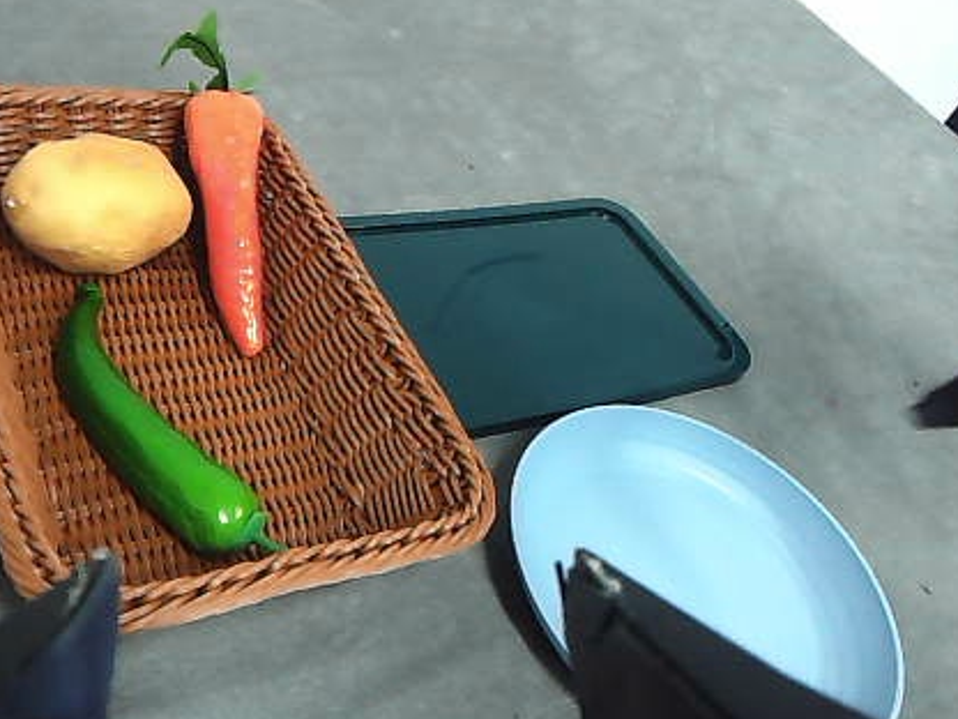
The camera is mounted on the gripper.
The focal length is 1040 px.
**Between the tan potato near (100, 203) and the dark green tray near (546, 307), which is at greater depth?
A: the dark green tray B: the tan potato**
A

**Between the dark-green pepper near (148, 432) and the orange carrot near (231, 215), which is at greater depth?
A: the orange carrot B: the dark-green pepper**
A

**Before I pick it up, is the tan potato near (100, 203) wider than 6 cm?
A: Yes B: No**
A

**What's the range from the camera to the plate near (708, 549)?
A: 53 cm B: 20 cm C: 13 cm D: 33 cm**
A

